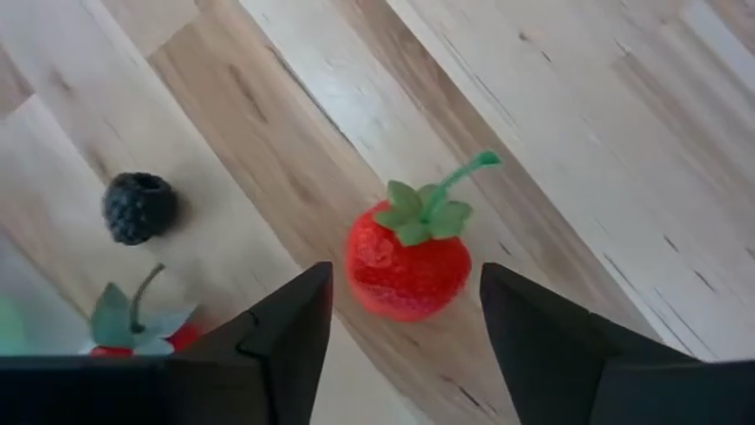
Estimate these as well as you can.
After going 10 mm forward, am I still short of the dark berry at x=139, y=200? Write 1 for yes and 0 for no. Answer: 1
what correction lines the end effector up with the dark berry at x=139, y=200? horizontal and vertical
(in mm) Answer in a sentence. Answer: The sideways and vertical offset from the gripper's axis to the dark berry at x=139, y=200 is 92 mm to the left and 16 mm up.
In the picture from the camera on the wrist, what's the up/down difference between the small strawberry at x=407, y=255 and the gripper's direction line in mm? Answer in a sentence. Answer: The gripper's vertical error to the small strawberry at x=407, y=255, expressed in its own frame, is 9 mm up.
How far across, left or right, is the small strawberry at x=407, y=255 from the jaws in mm? Answer in a sentence. Answer: The TCP must translate sideways to align with the small strawberry at x=407, y=255, by 3 mm to the left.
How far is the small strawberry at x=407, y=255 from me, looking through this camera in mm? Answer in a sentence. Answer: The small strawberry at x=407, y=255 is at a depth of 106 mm.
